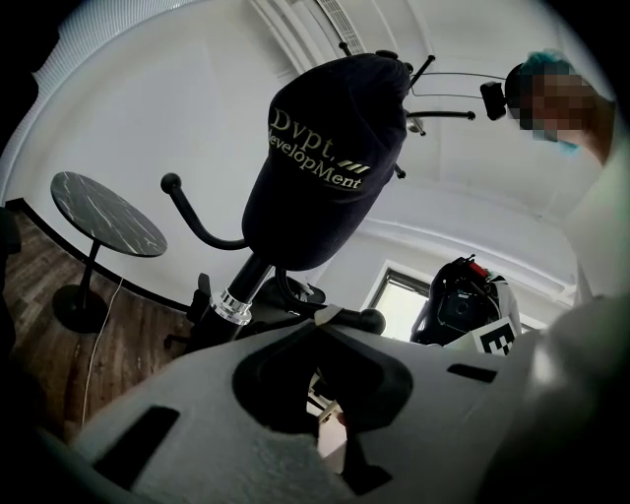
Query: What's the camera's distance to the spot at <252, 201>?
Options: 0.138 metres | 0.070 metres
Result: 0.138 metres
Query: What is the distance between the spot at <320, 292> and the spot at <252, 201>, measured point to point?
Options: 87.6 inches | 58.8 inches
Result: 58.8 inches
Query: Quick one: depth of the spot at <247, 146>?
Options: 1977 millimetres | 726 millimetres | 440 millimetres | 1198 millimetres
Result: 1198 millimetres
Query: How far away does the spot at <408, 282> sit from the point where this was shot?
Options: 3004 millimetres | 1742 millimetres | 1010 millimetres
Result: 1742 millimetres
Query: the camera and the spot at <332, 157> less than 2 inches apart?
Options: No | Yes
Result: No
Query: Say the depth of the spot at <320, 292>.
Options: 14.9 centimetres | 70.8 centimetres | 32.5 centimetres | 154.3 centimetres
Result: 154.3 centimetres
